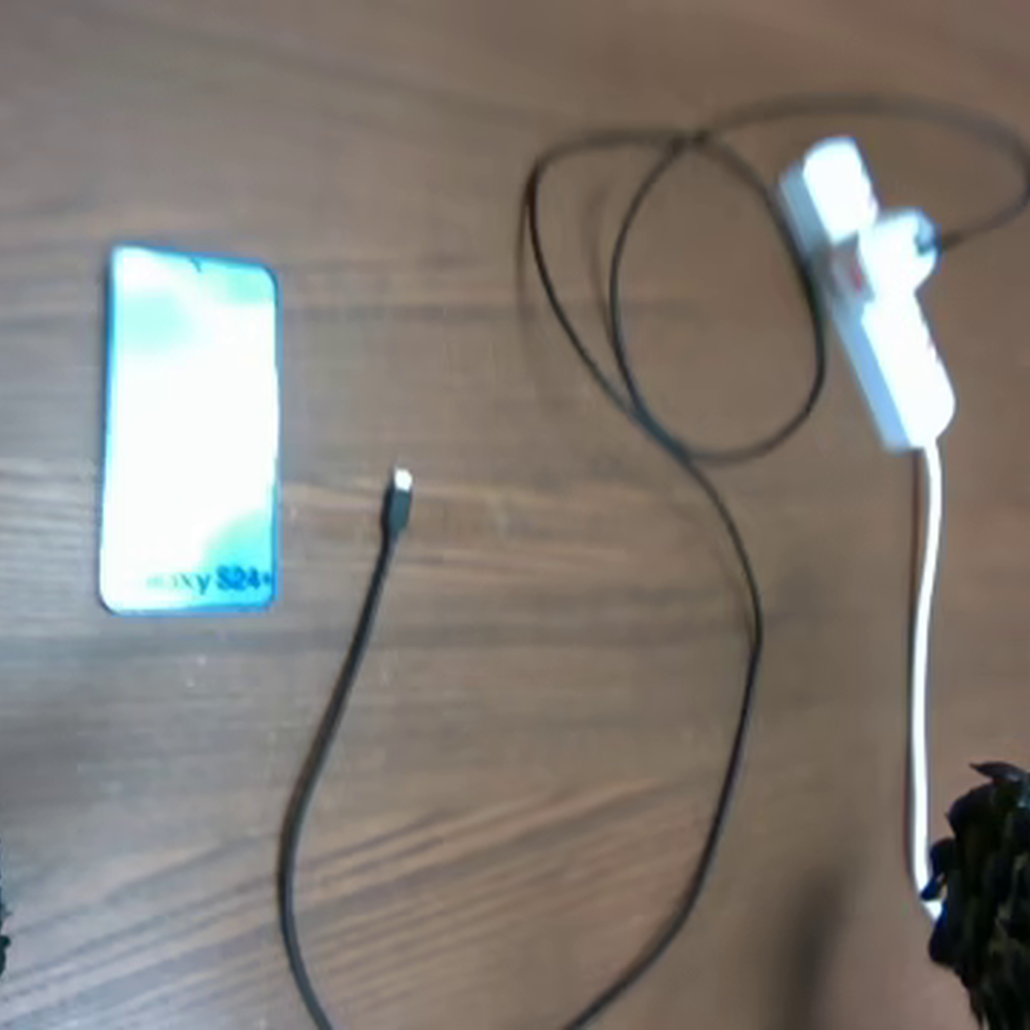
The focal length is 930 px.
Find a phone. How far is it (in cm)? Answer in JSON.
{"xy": [193, 301], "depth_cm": 41.0}
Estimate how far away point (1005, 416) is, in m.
0.716
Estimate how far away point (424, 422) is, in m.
0.471
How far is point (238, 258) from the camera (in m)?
0.431
